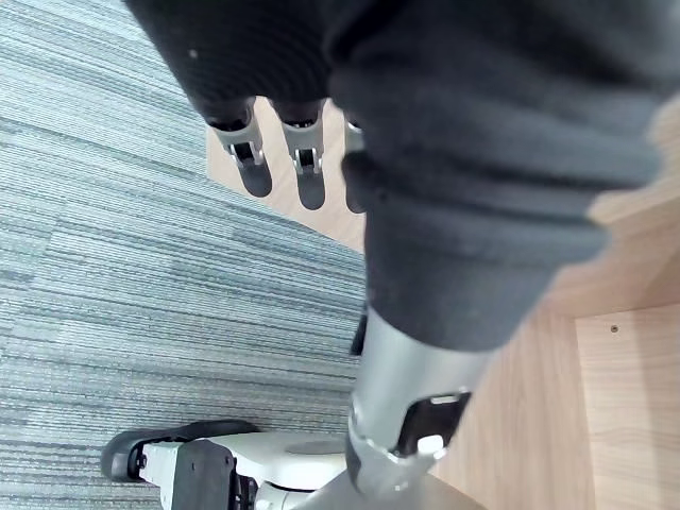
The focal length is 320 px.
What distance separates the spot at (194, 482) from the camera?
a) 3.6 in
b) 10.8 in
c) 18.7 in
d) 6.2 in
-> b)
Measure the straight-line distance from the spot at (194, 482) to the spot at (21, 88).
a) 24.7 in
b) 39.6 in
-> a)
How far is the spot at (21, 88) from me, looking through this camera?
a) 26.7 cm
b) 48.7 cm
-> b)
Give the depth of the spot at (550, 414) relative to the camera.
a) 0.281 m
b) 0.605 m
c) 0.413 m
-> b)
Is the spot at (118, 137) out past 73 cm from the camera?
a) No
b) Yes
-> a)
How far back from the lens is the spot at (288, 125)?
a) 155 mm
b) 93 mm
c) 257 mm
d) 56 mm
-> a)
